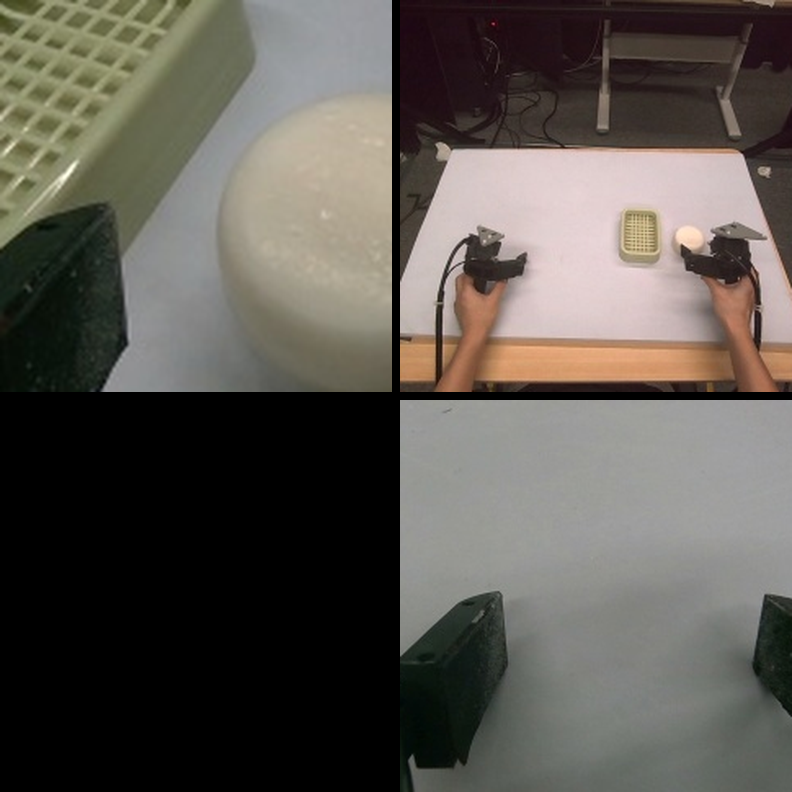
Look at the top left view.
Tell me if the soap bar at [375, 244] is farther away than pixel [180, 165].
No
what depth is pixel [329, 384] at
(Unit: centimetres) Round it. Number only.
12
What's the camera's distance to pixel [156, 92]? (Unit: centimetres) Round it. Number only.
17
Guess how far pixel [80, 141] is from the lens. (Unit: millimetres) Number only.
154
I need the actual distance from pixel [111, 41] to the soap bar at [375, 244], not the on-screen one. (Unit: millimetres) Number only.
112
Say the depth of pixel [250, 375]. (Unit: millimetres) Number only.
150
